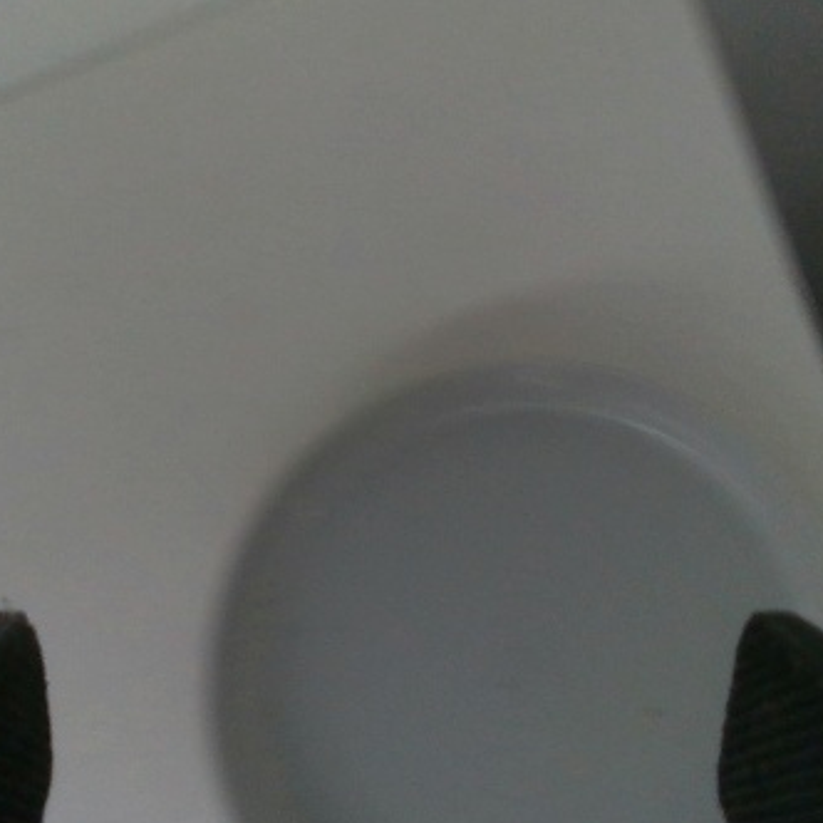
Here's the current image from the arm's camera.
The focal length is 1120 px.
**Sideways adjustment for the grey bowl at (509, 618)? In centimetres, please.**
Around 5 cm to the right.

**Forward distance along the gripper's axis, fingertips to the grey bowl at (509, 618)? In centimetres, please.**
About 20 cm.

